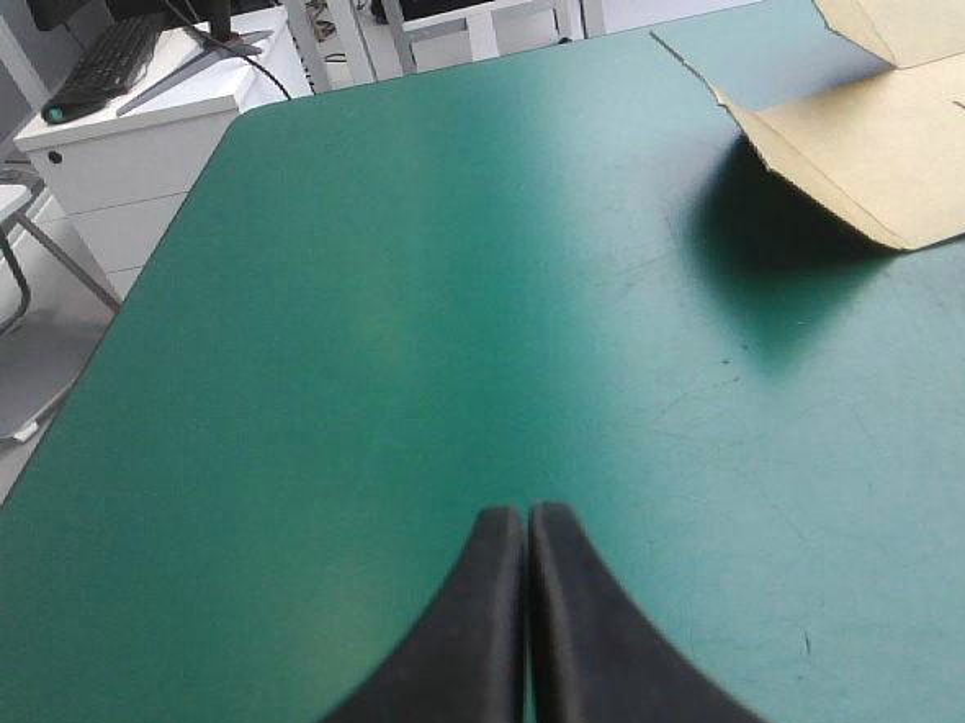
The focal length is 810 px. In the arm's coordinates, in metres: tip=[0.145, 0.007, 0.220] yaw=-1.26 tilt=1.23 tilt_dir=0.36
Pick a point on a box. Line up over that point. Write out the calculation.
Box: at (915, 141)
Spot straight below the gripper: below the image
Offset right in the image ≈ 0.210 m
Offset up in the image ≈ 0.358 m
Image right, in the arm's axes = (cos(yaw), sin(yaw)) = (cos(-1.26), sin(-1.26)) = (0.306, -0.952)
Image up, in the arm's axes = (-sin(yaw), cos(yaw)) = (0.952, 0.306)
Move = offset right × image right + offset up × image up = 0.210 × (0.306, -0.952) + 0.358 × (0.952, 0.306) = (0.405, -0.090) m
New position = tip + move = (0.145, 0.007) + (0.405, -0.090) = (0.550, -0.083) m
Distance to move = √(0.405² + (-0.090)²) = 0.415 m
Lined up before the move (within 0.02 m)? 0.415 ≥ 0.02, so no
